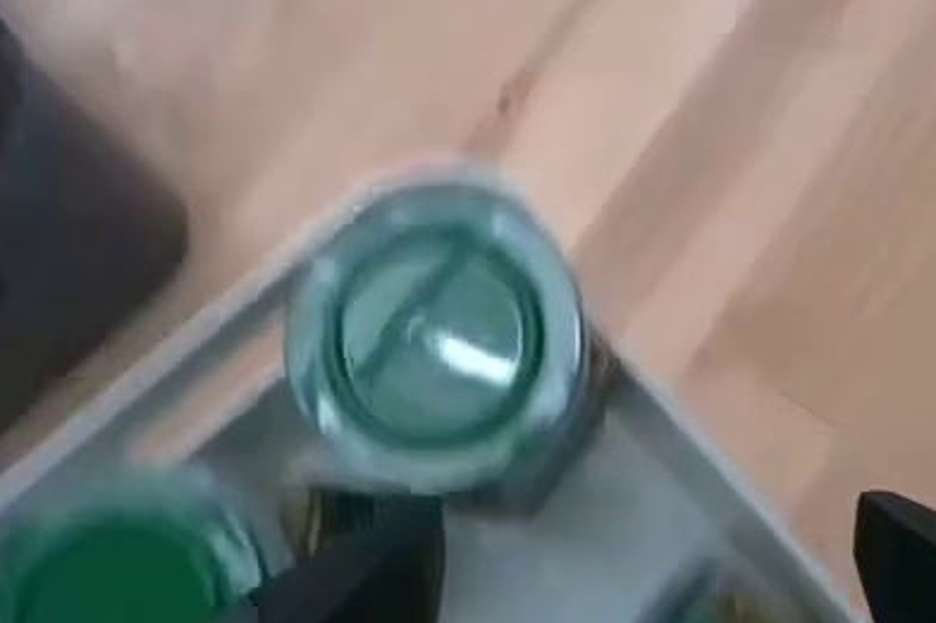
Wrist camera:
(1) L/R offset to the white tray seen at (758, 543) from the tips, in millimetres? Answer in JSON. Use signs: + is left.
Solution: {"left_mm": -42}
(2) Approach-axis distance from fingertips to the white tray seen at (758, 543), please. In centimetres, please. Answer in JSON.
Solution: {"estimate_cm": 9.3}
